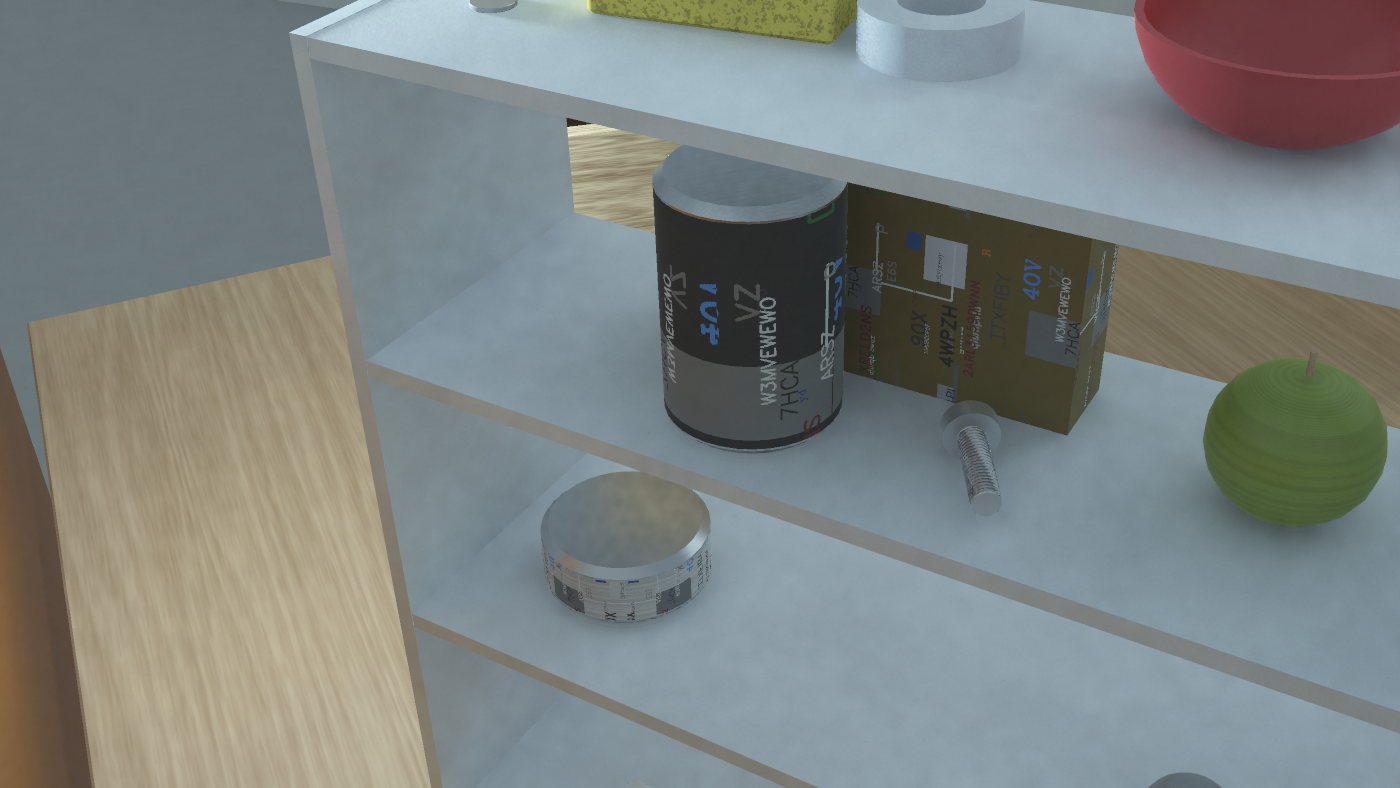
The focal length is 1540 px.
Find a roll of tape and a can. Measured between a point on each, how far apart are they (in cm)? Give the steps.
Roll of tape: at (940, 37), depth ≈ 53.3 cm
Can: at (749, 299), depth ≈ 57.1 cm
Difference across the image ≈ 11.0 cm
Depth difference = 57.1 - 53.3 = 3.8 cm
Distance = sqrt(difference across the image^2 + depth difference^2) = sqrt(11.0^2 + 3.8^2) = 11.6 cm
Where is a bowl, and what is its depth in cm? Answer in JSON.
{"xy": [1282, 48], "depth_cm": 52.9}
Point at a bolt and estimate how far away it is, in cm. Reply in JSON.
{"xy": [974, 450], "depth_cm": 58.5}
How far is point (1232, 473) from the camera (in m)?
0.55
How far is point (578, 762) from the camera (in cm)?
87.9
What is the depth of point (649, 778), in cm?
86.8
